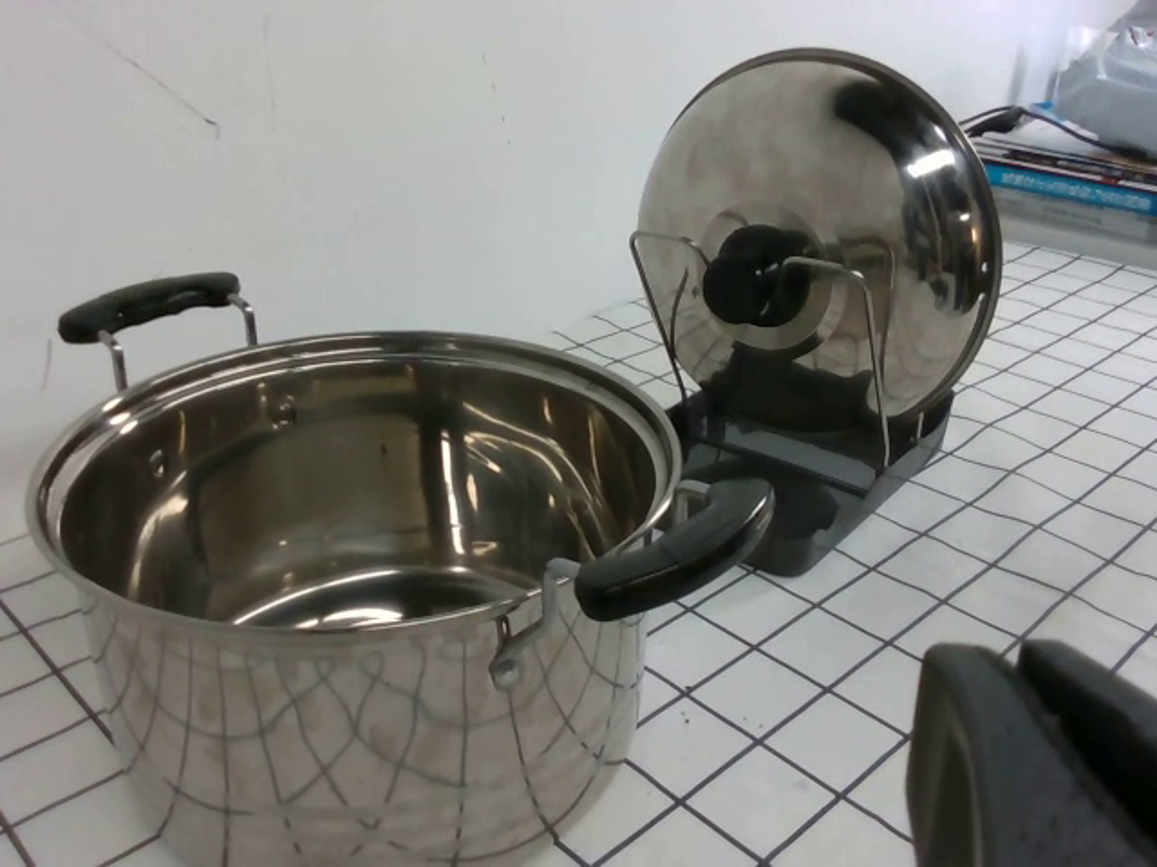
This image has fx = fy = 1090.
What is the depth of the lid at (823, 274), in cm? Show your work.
True size ≈ 19.6 cm
Edges: (782, 53), (851, 423)
Apparent size = √((851 − 782)² + (423 − 53)²) = 376 px
Depth = focal length × true size ÷ apparent size = 1090 × 19.6 ÷ 376 = 56.8 cm
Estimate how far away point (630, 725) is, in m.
0.42
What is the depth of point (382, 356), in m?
0.50
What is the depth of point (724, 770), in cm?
43.0
